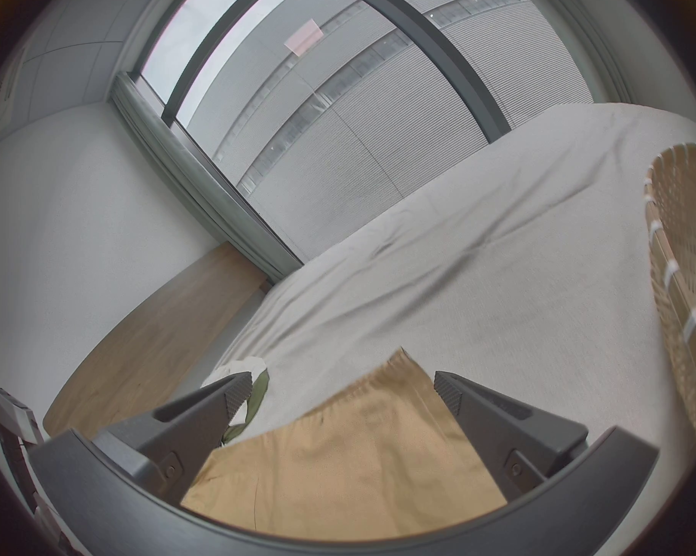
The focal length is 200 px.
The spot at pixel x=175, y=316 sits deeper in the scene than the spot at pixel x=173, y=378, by 136mm.
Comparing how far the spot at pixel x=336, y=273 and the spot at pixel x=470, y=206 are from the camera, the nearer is the spot at pixel x=470, y=206.
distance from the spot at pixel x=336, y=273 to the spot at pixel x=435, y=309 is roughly 434mm
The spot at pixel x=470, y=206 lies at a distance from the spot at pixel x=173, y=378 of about 1221mm.
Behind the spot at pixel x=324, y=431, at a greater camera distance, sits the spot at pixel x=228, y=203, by 845mm.
